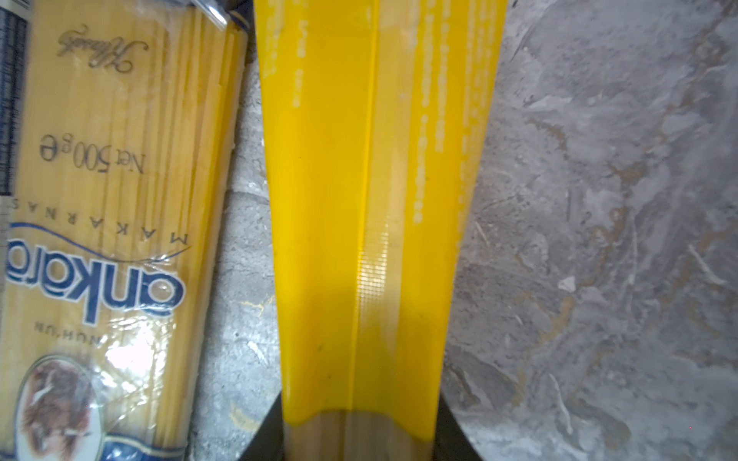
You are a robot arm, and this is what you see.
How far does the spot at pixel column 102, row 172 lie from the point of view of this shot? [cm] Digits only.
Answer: 9.9
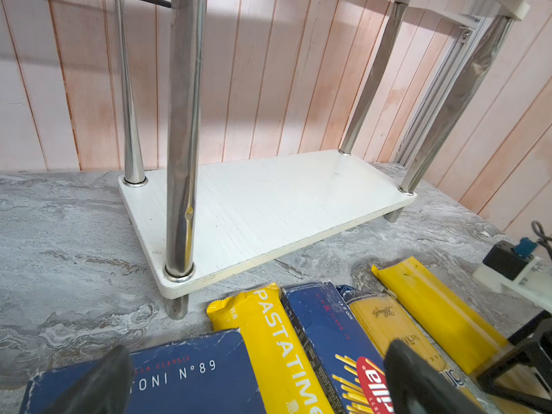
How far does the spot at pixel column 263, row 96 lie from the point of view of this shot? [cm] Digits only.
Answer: 56.7
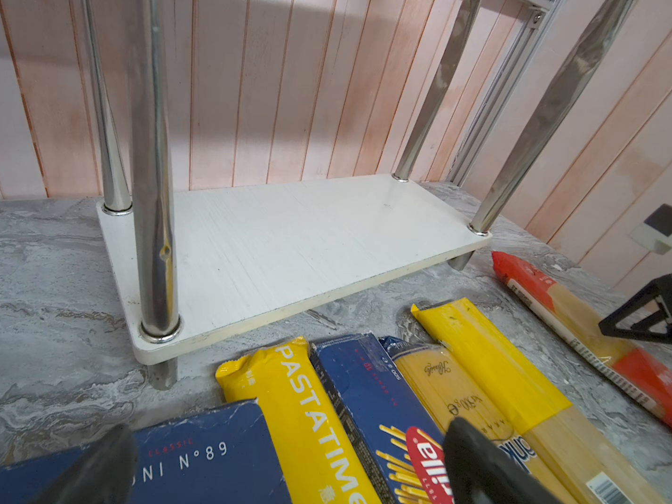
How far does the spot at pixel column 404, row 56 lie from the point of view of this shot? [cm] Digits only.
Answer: 63.5
